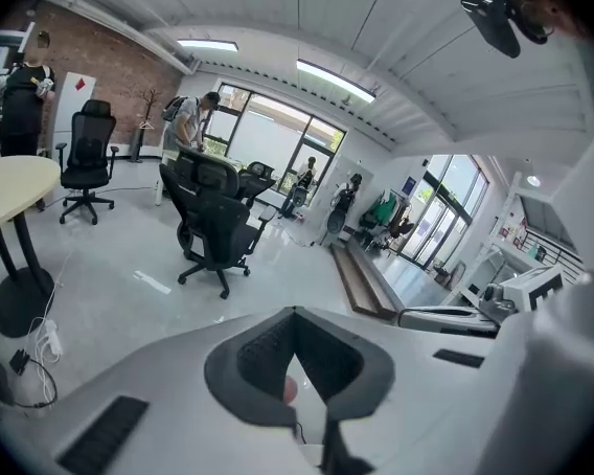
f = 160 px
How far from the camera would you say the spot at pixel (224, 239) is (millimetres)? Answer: Roughly 823 mm from the viewpoint.
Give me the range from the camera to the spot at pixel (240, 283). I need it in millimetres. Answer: The camera is 1392 mm from the spot at pixel (240, 283).
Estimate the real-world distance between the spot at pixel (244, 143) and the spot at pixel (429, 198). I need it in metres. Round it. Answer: Around 5.68 m, point to point.
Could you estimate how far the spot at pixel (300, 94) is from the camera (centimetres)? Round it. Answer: 277 cm.
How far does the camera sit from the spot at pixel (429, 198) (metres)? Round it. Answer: The depth is 4.11 m.
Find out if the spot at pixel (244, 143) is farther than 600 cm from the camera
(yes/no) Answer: No
